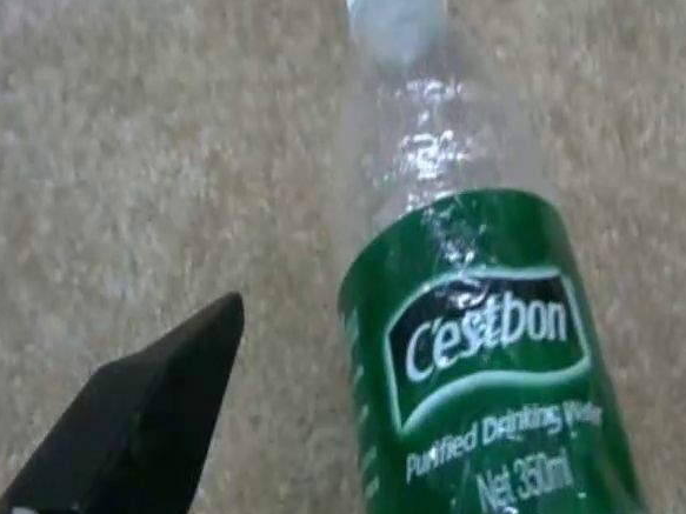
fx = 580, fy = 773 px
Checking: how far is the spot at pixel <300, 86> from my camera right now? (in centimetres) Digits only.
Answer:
20.6
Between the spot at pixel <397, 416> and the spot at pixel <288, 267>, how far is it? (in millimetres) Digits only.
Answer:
77
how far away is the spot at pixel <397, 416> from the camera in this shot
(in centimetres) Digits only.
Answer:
11.3
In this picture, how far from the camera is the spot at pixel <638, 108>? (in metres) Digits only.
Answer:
0.195
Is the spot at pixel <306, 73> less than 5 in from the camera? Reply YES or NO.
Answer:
NO
